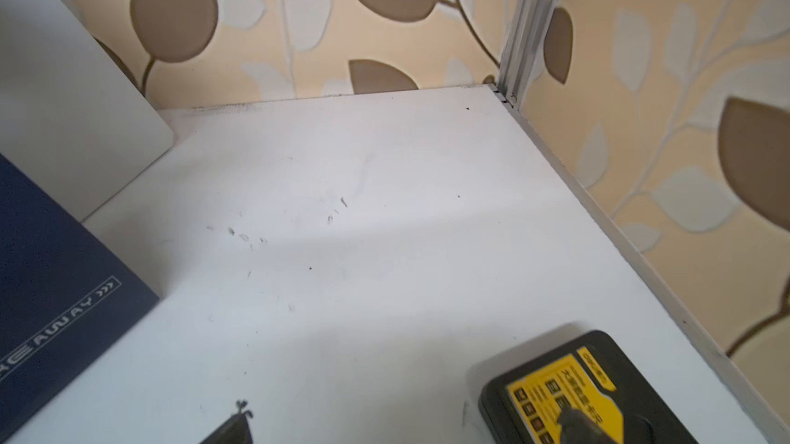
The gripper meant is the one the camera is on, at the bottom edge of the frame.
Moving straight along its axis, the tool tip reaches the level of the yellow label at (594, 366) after 0.072 m.
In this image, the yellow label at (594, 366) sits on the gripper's right.
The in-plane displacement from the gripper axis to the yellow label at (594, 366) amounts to 0.111 m to the right and 0.046 m down.
